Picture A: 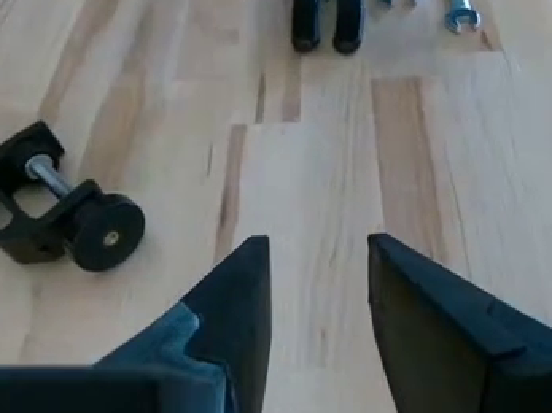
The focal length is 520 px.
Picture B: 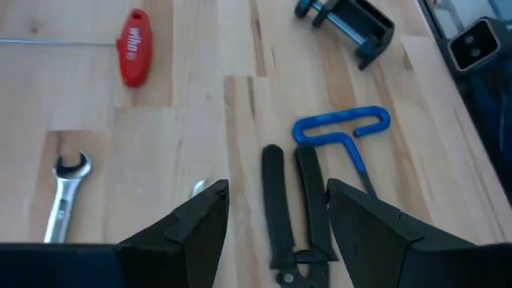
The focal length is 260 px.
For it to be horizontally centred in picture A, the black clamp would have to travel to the right.
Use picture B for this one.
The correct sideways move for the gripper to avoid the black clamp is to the left.
